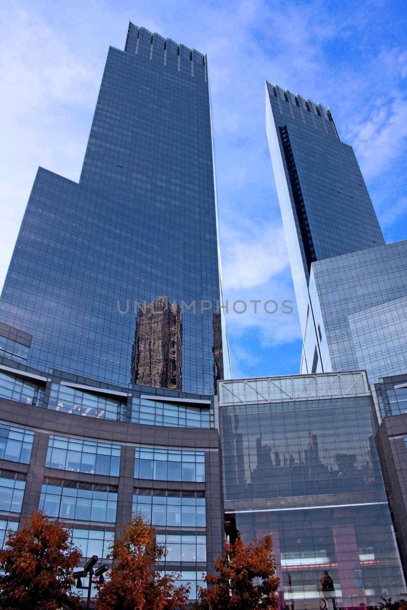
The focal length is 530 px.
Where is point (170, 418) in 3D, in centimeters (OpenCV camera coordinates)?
(-404, 1396, 6575)

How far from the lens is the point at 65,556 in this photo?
34031 millimetres

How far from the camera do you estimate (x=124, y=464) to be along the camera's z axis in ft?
193

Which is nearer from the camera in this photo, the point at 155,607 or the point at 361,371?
the point at 155,607

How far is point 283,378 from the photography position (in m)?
69.2

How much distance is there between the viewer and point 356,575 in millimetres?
53500

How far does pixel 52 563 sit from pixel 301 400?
4014 centimetres

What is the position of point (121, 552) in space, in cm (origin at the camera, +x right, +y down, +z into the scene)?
(-537, 1622, 3500)

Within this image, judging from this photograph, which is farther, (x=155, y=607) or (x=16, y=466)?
(x=16, y=466)

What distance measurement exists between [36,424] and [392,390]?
41.9 m

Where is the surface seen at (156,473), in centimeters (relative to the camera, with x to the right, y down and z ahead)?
(-521, 1855, 5888)

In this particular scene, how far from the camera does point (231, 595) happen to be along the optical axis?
3803 centimetres

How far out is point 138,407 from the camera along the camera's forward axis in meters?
66.1

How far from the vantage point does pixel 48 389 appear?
6581 cm

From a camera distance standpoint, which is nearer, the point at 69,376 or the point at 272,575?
the point at 272,575

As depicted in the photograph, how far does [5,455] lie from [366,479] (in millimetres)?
38924

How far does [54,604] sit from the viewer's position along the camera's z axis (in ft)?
103

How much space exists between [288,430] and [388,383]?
1378 centimetres

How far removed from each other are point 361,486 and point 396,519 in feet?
15.7

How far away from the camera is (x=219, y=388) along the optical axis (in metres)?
69.4

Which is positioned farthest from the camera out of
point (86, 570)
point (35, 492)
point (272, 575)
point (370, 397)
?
point (370, 397)

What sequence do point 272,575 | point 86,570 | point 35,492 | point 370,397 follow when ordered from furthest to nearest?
1. point 370,397
2. point 35,492
3. point 272,575
4. point 86,570

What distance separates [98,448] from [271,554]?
21.4 metres
